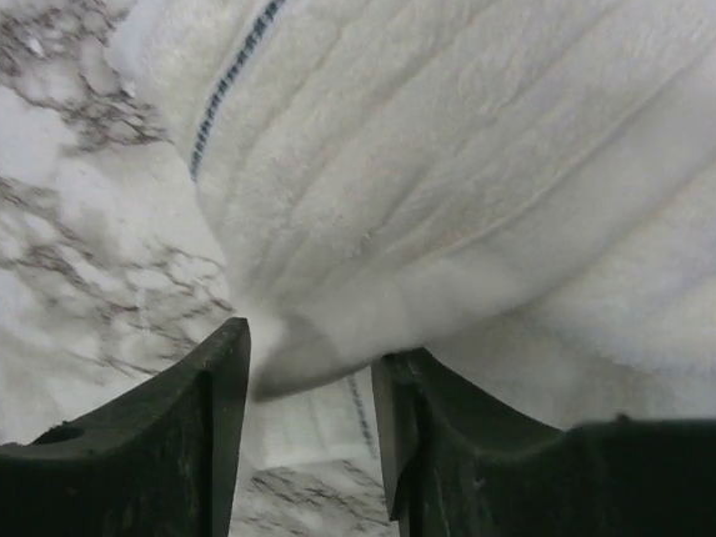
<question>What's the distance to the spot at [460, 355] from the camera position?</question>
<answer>17.1 cm</answer>
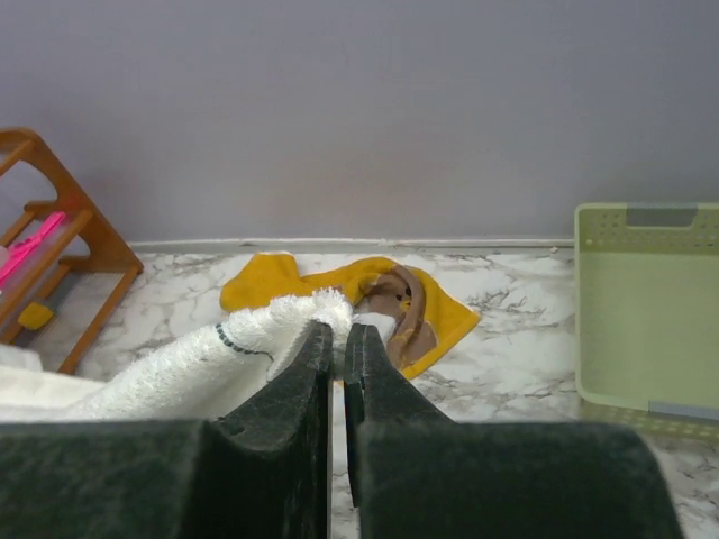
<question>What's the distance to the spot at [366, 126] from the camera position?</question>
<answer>66.3 cm</answer>
